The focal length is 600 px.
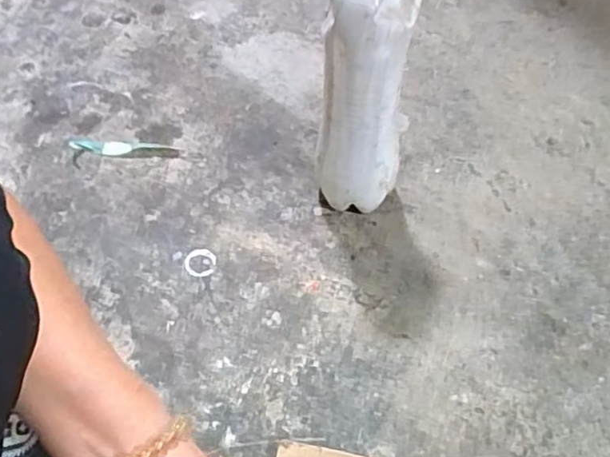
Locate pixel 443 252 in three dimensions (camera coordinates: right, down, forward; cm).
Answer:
(13.6, 2.3, 58.2)

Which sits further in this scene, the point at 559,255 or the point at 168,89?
the point at 168,89

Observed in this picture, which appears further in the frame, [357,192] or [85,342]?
[357,192]

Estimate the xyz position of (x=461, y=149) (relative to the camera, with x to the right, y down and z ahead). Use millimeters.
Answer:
(173, -86, 655)

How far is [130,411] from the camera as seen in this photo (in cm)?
29.1

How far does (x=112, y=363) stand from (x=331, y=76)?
0.272 meters

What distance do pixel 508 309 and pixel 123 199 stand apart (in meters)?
0.393

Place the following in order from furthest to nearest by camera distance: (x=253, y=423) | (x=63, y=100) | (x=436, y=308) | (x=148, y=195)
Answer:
(x=63, y=100) → (x=148, y=195) → (x=436, y=308) → (x=253, y=423)

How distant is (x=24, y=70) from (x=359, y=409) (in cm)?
53.9

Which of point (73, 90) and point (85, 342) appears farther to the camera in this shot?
point (73, 90)

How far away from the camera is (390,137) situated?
530 mm

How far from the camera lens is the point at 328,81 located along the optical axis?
18.64 inches

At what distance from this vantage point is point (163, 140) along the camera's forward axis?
650mm

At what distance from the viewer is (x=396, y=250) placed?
585 mm

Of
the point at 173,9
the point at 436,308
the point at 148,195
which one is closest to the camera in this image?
the point at 436,308

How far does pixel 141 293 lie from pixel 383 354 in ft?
0.748

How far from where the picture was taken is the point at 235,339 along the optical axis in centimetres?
53.4

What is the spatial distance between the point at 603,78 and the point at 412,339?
43.2 centimetres

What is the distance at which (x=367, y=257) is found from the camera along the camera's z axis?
1.903 feet

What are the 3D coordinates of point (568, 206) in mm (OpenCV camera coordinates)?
(276, -23, 615)

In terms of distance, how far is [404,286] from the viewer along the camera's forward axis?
1.846 feet

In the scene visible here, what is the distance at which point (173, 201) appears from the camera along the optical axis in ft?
2.012

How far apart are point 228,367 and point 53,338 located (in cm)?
23.8
